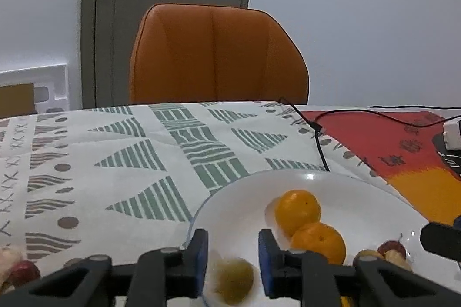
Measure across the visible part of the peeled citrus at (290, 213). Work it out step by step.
Actual size: about 3.8 cm
Edges: (276, 221), (316, 199)
Apparent size = sqrt((316 - 276)^2 + (221 - 199)^2) = 46 px
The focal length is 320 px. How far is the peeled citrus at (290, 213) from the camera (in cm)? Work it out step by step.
Distance = focal length * actual size / apparent size = 320 * 3.8 / 46 = 26.4 cm
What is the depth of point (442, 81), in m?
0.743
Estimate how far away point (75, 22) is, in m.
1.355
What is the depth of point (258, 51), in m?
0.823
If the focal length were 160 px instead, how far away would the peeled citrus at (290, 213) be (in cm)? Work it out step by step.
Distance = focal length * actual size / apparent size = 160 * 3.8 / 46 = 13.2 cm
